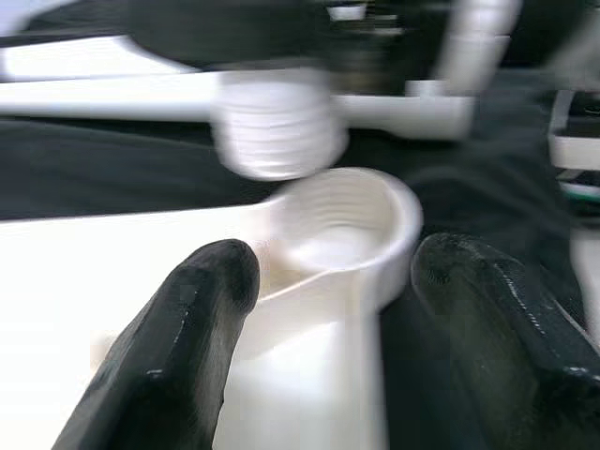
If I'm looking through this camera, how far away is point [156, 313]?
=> Roughly 64 mm.
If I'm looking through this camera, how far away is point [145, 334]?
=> Roughly 61 mm.
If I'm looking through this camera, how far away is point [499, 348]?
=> Roughly 66 mm.
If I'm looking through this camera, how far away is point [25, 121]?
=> Roughly 293 mm.
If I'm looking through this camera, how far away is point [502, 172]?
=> Roughly 199 mm.
